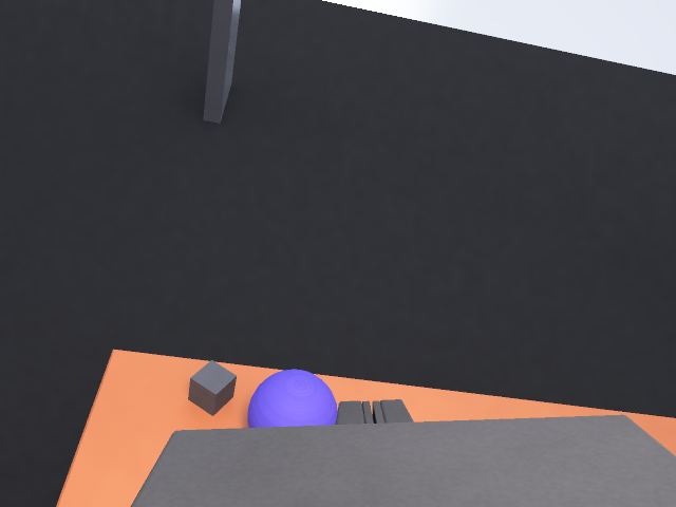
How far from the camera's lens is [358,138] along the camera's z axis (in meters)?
2.716

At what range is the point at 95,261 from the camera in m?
1.729

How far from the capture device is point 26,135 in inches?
85.66

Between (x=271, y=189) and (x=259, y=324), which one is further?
(x=271, y=189)

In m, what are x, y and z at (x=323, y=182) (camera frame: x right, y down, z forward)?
(-0.053, -0.267, 2.348)

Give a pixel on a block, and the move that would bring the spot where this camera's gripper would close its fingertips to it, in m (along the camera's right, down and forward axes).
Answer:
(211,388), offset (-0.108, 0.061, 0.329)

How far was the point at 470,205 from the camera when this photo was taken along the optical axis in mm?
2443

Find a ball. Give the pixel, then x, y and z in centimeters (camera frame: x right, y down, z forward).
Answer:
[292, 401], at (-3.3, 10.6, 44.9)

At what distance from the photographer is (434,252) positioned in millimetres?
2119

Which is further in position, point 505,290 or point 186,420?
point 505,290

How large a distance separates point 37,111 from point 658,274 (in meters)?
2.378

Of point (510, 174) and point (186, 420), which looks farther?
point (510, 174)

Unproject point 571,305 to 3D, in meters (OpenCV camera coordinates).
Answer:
(0.760, 0.170, 2.038)

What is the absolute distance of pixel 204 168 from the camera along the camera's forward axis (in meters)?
2.248

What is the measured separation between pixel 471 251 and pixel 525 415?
1630 mm

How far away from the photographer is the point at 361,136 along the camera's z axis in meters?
2.740

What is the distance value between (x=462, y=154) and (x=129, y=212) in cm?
151.5

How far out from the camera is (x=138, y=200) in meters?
2.006

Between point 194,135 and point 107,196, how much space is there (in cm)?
55.4
